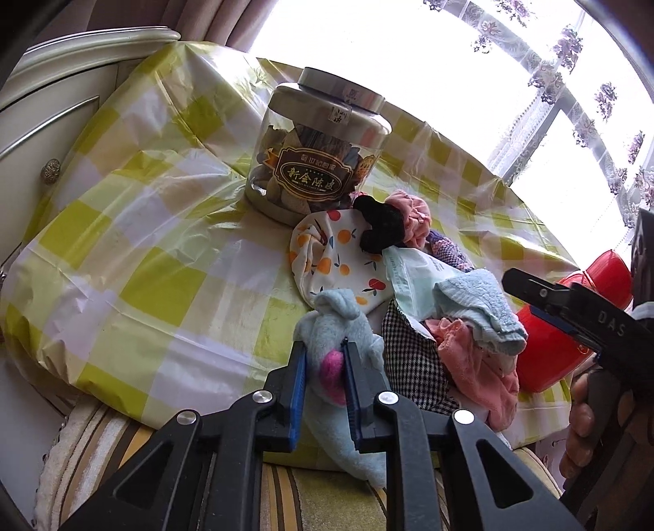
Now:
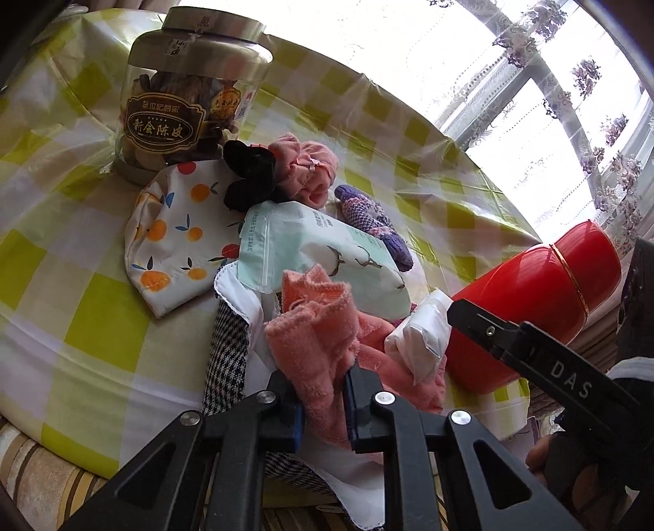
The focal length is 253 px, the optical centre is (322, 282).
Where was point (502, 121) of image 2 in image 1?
[539, 155]
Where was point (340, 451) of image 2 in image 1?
[476, 408]
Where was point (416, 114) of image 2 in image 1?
[470, 157]
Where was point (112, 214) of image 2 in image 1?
[267, 247]
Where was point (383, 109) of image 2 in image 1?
[444, 154]
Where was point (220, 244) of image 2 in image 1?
[365, 278]
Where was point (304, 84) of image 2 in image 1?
hidden
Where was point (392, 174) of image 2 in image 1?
[455, 214]
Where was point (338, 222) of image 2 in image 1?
[445, 263]
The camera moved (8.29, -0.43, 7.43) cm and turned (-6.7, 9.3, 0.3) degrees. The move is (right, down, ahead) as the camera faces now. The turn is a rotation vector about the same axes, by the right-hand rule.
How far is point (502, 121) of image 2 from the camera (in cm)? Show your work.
Match in image 1: (539, 155)
Lens distortion: too large to triangulate
Depth ≈ 46.6 cm
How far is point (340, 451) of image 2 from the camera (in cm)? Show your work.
Match in image 1: (476, 408)
Lens distortion: too large to triangulate
Depth ≈ 10.0 cm
